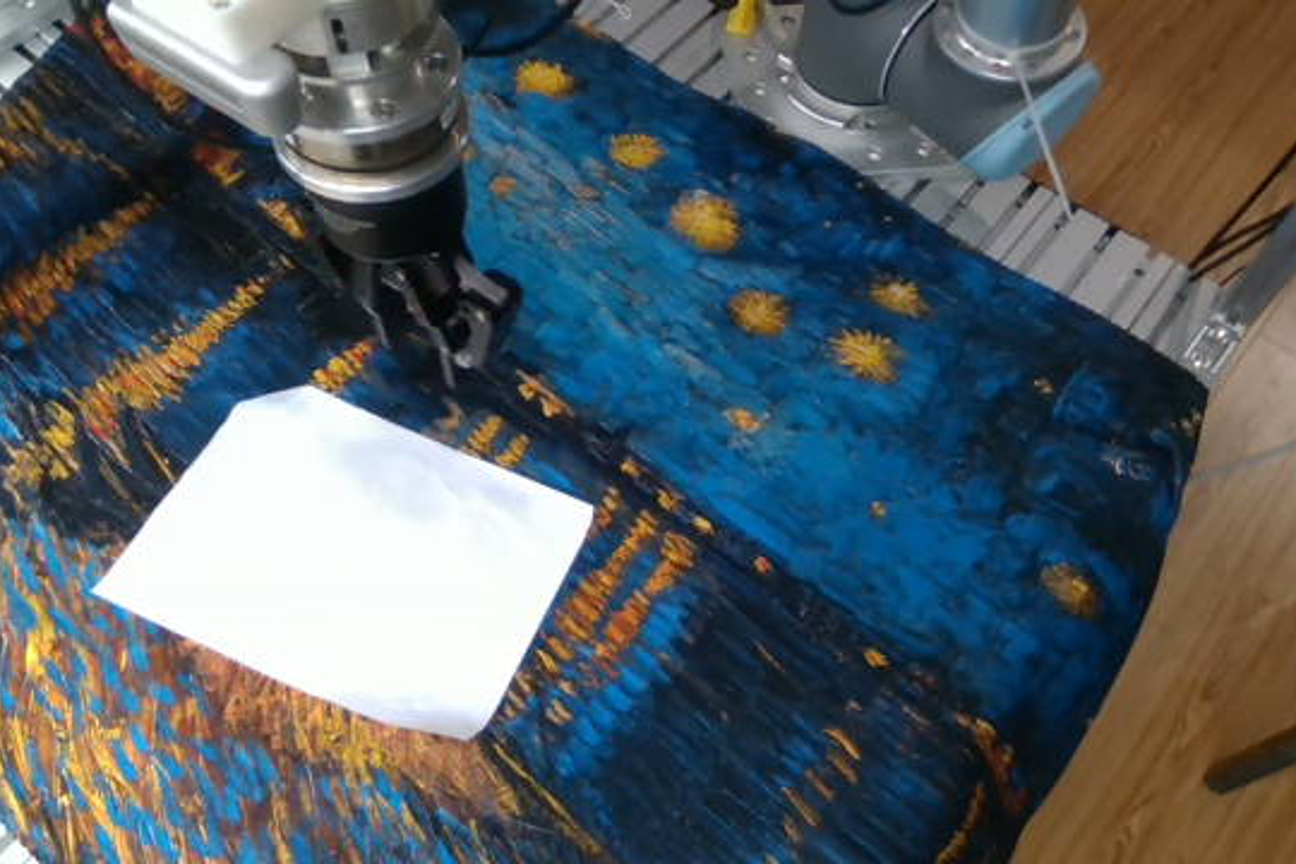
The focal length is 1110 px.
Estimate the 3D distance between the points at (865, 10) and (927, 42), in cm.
6.1
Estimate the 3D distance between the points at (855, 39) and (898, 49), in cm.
4.3
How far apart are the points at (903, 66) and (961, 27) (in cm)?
7.8
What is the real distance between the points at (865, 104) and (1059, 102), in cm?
19.5
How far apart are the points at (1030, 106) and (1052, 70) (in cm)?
3.1
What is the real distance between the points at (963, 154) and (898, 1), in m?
0.134
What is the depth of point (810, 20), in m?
0.961
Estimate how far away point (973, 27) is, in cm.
81.6
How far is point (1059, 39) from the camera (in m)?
0.805
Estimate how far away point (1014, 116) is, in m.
0.852
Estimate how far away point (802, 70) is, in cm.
100.5
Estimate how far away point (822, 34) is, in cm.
95.2
